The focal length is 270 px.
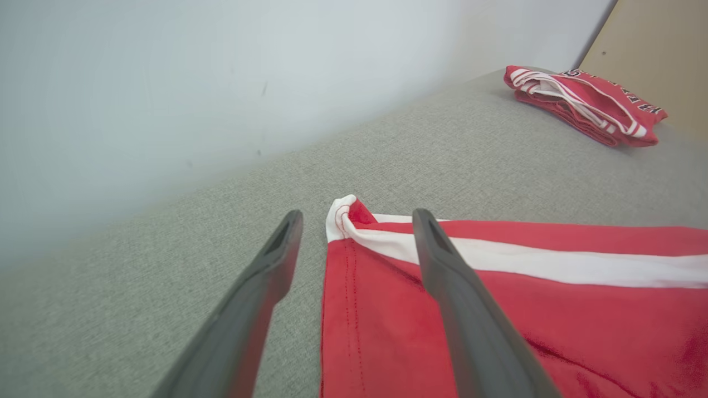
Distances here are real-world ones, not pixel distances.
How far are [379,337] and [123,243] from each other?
190 mm

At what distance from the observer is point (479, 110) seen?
345mm

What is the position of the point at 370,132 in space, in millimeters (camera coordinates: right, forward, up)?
(19, 301, 74)

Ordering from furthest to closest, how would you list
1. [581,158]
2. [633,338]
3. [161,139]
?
[161,139] > [581,158] > [633,338]

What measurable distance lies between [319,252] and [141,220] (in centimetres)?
14.3

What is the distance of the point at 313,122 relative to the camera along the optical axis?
0.456 meters

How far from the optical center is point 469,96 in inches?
14.86

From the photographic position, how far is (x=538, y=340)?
0.456ft

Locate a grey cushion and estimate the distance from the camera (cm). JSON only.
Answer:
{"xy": [136, 287], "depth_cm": 16.2}

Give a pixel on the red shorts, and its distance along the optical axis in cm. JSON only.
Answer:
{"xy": [569, 321], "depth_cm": 14.3}

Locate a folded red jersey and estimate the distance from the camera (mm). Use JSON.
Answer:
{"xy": [587, 104], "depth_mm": 310}

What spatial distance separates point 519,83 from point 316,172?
0.300 meters

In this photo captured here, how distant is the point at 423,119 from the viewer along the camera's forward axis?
325 mm

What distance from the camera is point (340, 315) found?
152 mm

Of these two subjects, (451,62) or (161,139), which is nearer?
(161,139)

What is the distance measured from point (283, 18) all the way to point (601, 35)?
122.9cm

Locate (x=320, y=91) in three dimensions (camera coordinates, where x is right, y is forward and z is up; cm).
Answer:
(-5.3, 42.9, 16.9)

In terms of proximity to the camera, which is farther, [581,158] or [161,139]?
[161,139]

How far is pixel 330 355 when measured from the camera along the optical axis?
0.138m

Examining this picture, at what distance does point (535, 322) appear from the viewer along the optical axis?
14.4 cm
